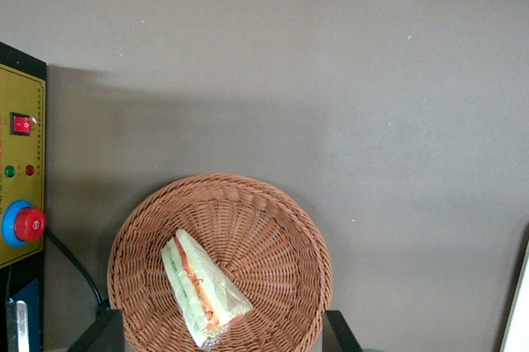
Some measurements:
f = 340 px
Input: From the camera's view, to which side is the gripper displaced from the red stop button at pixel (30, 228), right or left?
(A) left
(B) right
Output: B
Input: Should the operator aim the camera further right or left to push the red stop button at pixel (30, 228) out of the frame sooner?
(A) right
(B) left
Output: A
